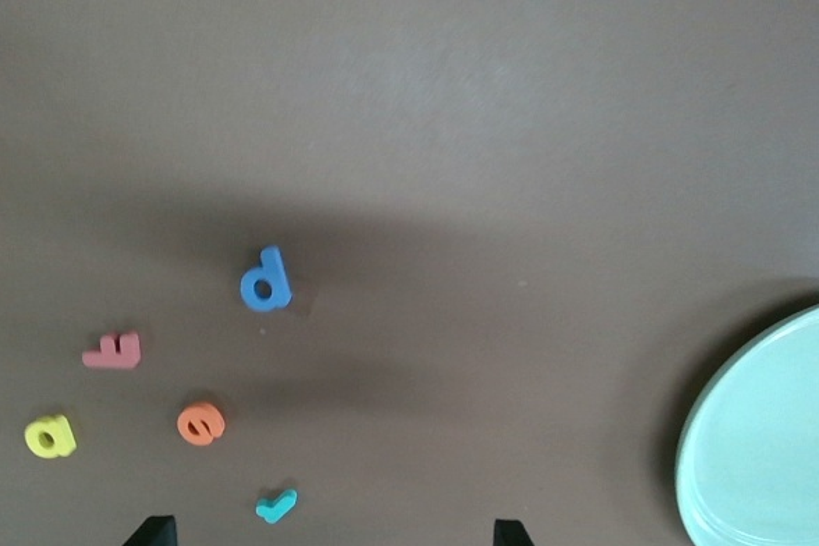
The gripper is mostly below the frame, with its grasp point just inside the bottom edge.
The sideways correction needed to align the end effector with the blue plate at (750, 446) is twenty-four centimetres right.
To be aimed dead at the blue d-shaped letter, I should move in my camera view up.
The camera's distance to the blue plate comes out to thirty-three centimetres.
By my estimate, the blue d-shaped letter is twenty-nine centimetres from the camera.
